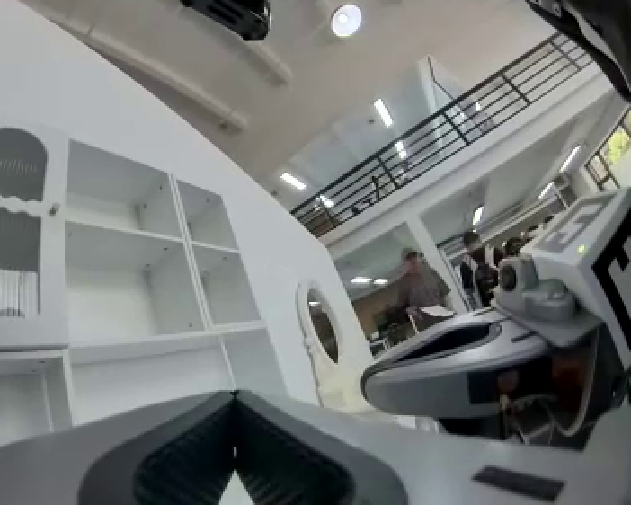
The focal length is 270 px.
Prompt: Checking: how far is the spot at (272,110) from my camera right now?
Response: 518.8 cm

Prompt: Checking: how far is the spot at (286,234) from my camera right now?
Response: 221.2 cm

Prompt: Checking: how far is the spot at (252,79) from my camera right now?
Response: 447.5 cm

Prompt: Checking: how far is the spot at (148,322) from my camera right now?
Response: 78.4 cm

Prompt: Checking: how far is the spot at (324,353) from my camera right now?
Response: 169.5 cm

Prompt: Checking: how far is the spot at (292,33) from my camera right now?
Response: 397.7 cm

